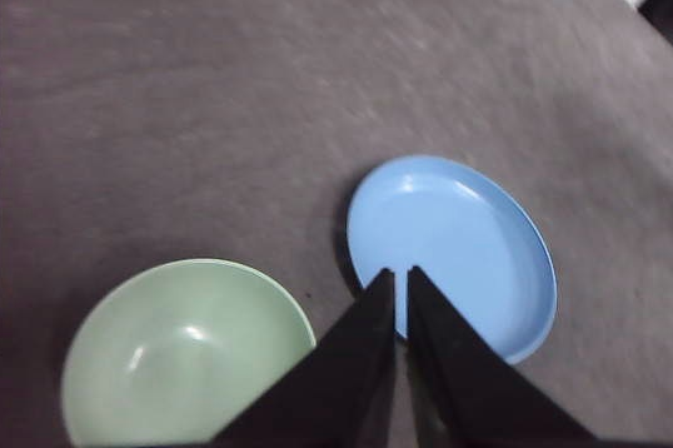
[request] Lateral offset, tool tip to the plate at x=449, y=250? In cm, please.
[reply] 4.2 cm right or so.
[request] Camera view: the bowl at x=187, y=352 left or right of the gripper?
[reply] Left, judging by the image.
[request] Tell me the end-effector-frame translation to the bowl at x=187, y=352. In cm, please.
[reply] It's 14.2 cm left, 18.5 cm down and 19.9 cm forward in the gripper's frame.
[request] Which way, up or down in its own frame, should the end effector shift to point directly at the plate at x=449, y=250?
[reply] You'd move down.
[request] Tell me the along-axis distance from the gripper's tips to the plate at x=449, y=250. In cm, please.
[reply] That'd be 34.4 cm.
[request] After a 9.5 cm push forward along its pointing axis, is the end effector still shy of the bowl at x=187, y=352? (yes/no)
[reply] yes
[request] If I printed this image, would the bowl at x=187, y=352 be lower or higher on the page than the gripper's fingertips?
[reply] The bowl at x=187, y=352 is lower in the image.
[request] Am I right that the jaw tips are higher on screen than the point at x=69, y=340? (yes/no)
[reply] Yes.
